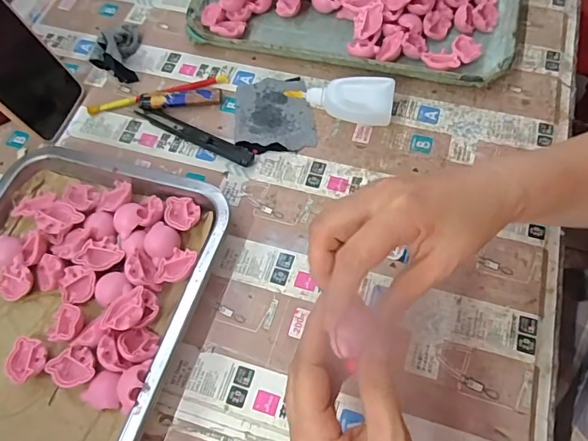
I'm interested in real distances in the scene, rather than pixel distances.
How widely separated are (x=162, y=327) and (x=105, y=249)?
0.082m

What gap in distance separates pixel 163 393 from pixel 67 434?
0.068 meters

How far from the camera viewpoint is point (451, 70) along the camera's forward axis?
0.447 meters

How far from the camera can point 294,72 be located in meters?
0.486

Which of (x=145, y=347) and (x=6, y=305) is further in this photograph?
(x=6, y=305)

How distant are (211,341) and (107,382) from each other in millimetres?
77

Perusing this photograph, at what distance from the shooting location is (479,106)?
1.468 ft

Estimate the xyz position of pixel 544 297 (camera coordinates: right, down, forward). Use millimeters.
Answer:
(195, 60, 360)

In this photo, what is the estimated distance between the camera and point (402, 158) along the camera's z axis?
42.6 centimetres

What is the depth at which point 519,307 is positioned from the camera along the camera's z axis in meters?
0.353

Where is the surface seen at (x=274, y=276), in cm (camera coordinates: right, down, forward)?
(-1.6, 4.6, 38.1)

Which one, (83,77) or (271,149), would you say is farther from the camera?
(83,77)

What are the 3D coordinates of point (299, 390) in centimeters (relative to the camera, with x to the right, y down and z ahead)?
(0.3, 8.8, 24.1)

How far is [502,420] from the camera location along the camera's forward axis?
0.317 meters

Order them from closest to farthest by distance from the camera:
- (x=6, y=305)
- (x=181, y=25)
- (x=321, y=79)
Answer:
(x=6, y=305)
(x=321, y=79)
(x=181, y=25)

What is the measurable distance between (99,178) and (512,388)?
37.8 centimetres

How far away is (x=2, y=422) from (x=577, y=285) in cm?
49.6

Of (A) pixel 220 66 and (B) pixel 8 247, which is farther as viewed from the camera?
(A) pixel 220 66

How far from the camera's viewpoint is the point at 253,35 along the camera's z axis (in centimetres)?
51.0

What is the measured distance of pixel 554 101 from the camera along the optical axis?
440 mm

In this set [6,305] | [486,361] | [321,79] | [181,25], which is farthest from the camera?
[181,25]

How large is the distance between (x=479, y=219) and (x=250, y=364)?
0.641 ft

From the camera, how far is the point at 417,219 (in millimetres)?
243
